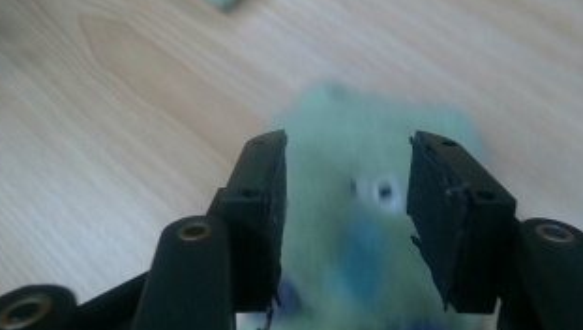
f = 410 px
Along the optical axis, the surface at <165, 15> lies beyond the mitten seen at <362, 205> by 44 mm.
The offset in depth of the surface at <432, 257> relative to the surface at <117, 321> is 22 mm.
Of the pair the surface at <495, 224> and the surface at <149, 205>, the one farther out is the surface at <149, 205>.
Depth-wise, of the surface at <452, 327> and the surface at <454, 282>, the nearer is the surface at <454, 282>.
